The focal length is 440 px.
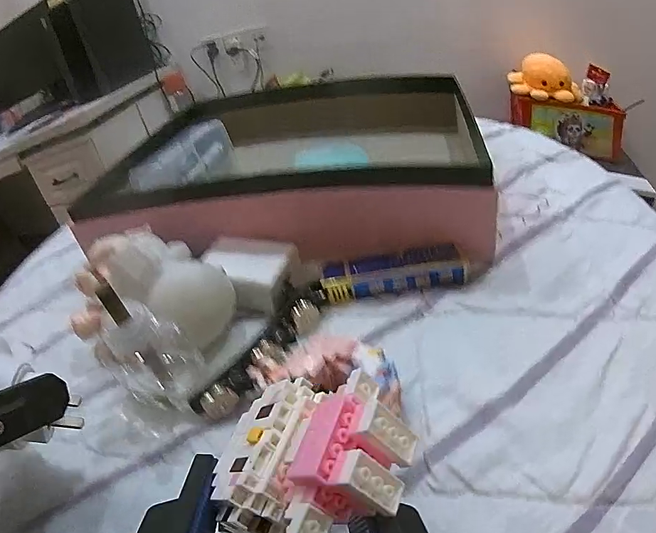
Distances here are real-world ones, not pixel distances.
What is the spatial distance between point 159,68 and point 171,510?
5.125 ft

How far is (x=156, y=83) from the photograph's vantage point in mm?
1304

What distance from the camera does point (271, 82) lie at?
1.270m

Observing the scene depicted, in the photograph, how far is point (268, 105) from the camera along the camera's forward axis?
0.441m

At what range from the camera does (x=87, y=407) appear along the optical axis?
0.622 feet

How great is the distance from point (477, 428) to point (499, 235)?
14.0cm

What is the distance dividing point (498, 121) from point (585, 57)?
1.266 ft

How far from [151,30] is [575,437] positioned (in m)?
1.647

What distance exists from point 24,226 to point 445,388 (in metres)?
2.645

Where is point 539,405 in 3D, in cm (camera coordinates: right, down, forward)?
(8.8, 5.2, 15.7)

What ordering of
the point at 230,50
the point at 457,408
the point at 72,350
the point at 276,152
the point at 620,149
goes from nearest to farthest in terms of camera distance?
the point at 457,408 < the point at 72,350 < the point at 276,152 < the point at 620,149 < the point at 230,50

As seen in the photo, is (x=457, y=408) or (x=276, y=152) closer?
(x=457, y=408)

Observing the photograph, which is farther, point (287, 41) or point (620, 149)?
point (287, 41)

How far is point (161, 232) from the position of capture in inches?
10.73

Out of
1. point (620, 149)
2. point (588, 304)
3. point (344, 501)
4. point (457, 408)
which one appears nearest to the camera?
point (344, 501)

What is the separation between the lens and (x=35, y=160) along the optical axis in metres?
1.092

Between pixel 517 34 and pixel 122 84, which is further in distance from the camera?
pixel 122 84

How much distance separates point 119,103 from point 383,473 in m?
1.352

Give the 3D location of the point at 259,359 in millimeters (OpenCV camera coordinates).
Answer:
(-30, 41, 188)

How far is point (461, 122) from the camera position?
1.161 feet

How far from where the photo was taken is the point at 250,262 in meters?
0.238

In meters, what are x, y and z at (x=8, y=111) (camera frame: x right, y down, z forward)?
(-1.422, -0.821, 1.561)

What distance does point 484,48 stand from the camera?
46.11 inches
